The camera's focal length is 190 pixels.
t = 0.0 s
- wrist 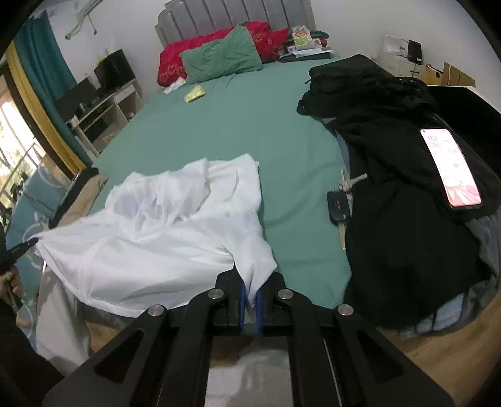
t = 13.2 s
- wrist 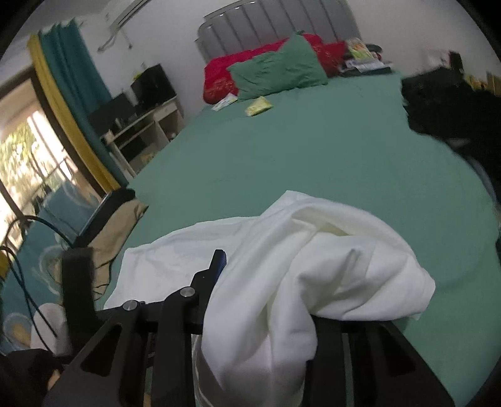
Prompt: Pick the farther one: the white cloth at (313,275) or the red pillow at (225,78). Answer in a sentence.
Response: It's the red pillow.

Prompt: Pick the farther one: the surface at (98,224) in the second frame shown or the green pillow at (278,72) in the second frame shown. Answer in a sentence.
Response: That's the green pillow at (278,72) in the second frame shown.

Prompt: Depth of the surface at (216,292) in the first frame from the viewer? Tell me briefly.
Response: Close to 80 mm.

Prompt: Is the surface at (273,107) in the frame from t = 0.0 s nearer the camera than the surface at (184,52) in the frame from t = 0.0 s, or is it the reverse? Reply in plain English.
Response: The surface at (273,107) in the frame from t = 0.0 s, it seems.

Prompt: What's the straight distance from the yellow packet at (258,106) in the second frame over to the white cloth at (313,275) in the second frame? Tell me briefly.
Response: Straight line: 827 mm.

